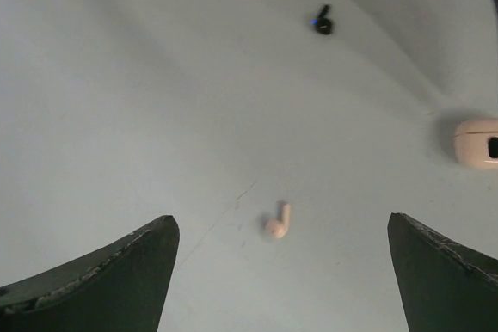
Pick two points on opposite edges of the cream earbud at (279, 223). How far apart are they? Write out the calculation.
Real size ≈ 2.5 cm
Edges: (270, 234), (290, 213)
Size in pixels = sqrt((290 - 270)^2 + (234 - 213)^2) = 29 px
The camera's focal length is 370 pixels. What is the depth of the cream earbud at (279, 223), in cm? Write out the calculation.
Distance = focal length * real size / size in pixels = 370 * 2.5 / 29 = 31.9 cm
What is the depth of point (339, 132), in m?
0.335
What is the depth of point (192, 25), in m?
0.349
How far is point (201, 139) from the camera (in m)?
0.335
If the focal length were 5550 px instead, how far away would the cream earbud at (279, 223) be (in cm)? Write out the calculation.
Distance = focal length * real size / size in pixels = 5550 * 2.5 / 29 = 478.4 cm
